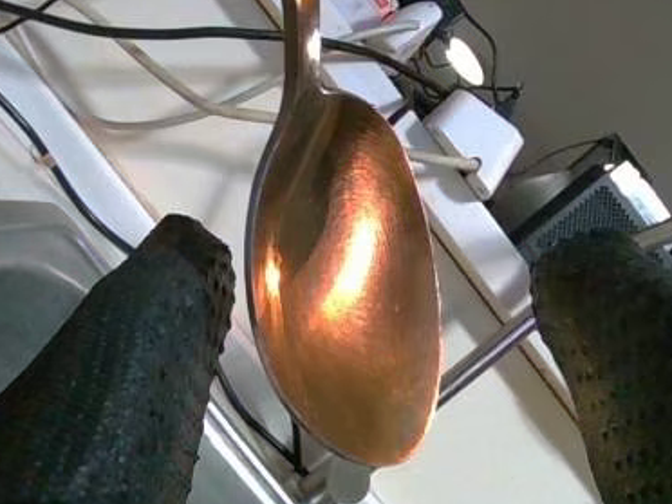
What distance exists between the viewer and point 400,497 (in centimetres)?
59.4

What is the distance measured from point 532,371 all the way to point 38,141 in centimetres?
41.7

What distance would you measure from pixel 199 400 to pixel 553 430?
0.569 m

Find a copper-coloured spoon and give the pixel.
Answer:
(333,257)

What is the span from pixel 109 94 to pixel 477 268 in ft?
1.026

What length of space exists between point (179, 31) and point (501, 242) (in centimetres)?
28.6

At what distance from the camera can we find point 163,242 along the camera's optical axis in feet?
0.308

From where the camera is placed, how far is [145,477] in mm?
66

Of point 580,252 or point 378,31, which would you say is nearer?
point 580,252

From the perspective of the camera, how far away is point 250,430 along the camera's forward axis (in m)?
0.539

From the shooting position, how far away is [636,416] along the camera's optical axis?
0.254 feet

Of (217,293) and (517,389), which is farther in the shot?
(517,389)

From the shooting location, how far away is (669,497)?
0.071 metres

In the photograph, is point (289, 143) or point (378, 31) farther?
point (378, 31)

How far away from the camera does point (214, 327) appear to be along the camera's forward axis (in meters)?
0.089

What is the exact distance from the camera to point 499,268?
22.08 inches

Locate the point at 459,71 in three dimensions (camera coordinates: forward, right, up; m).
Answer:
(0.601, 0.105, 0.154)

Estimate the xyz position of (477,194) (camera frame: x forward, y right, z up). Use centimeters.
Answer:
(54.7, 10.8, 4.5)
